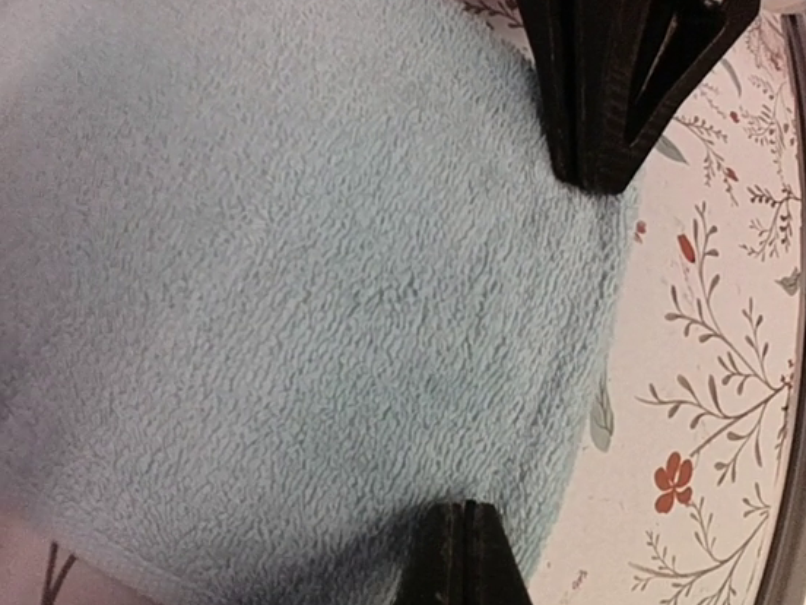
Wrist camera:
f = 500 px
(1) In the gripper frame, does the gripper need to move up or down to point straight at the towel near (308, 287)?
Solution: You'd move up.
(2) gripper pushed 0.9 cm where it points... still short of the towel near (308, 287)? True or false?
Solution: true
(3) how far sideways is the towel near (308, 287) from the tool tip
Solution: Roughly 3.0 cm left.
